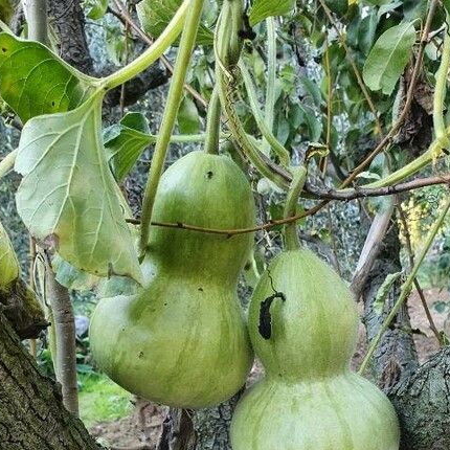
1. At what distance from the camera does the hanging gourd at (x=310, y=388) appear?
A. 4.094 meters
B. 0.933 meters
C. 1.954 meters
B.
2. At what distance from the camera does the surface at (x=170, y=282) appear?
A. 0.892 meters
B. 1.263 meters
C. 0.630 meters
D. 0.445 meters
A.
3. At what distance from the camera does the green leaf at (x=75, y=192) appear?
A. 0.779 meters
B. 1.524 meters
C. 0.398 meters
A.
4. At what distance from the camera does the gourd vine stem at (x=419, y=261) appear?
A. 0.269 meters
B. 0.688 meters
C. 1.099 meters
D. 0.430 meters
C.
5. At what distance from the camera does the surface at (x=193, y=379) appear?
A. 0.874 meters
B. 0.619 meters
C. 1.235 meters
A.
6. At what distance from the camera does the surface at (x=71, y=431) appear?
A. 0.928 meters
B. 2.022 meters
A.
